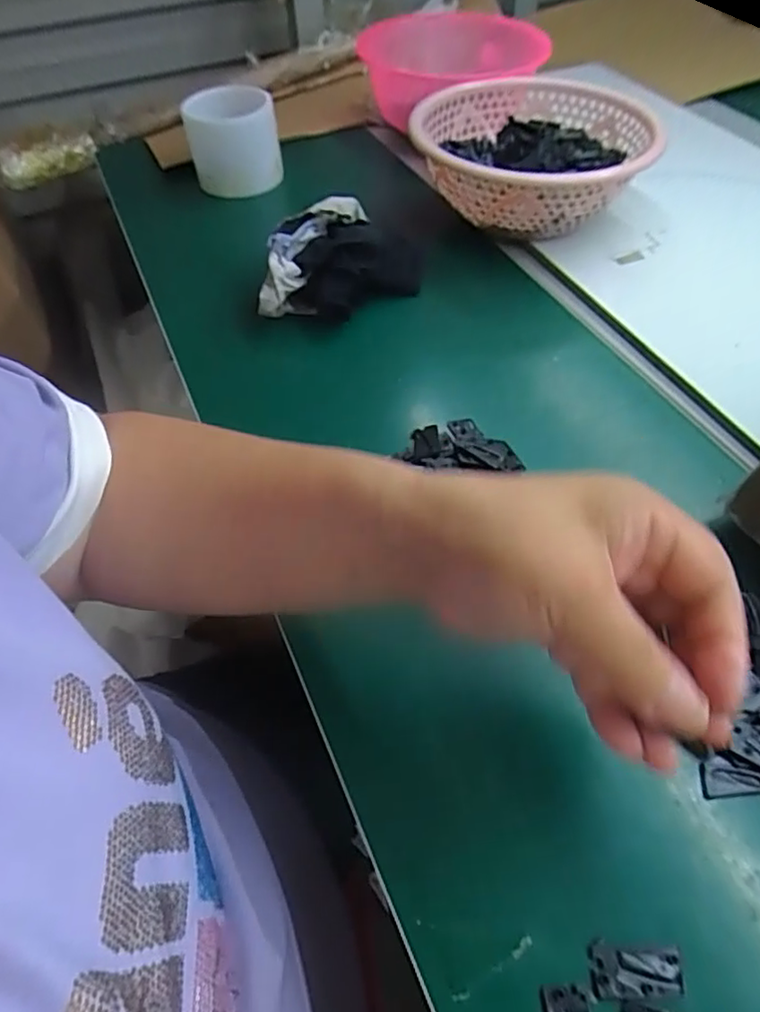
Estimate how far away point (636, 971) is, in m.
0.231
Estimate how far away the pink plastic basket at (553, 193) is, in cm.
53.9
